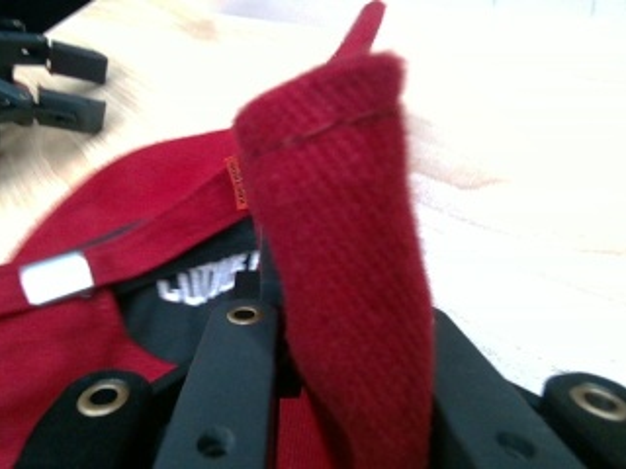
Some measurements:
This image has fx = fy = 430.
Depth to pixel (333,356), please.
2.4 inches.
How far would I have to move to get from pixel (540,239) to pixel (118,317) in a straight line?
6.9 inches.
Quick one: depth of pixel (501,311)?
6.0 inches.
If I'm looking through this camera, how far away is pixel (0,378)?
6.6 inches.
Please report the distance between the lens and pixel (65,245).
8.3 inches.
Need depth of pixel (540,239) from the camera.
6.4 inches.
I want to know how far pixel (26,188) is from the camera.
10.5 inches.
